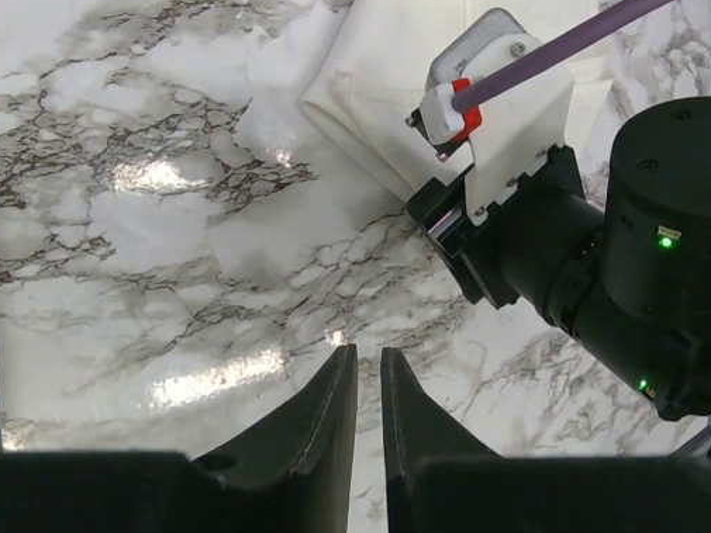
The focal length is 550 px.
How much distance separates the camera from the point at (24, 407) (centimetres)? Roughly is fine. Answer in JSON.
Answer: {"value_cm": 26}
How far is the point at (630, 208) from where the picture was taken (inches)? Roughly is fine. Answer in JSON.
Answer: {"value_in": 7}
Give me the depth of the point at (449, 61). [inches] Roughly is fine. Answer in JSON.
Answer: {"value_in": 8}
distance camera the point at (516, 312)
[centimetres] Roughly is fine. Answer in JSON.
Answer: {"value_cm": 46}
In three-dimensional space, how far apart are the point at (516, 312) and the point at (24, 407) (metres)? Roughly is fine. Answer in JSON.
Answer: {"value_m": 0.35}
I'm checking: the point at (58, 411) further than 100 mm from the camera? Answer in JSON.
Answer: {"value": true}
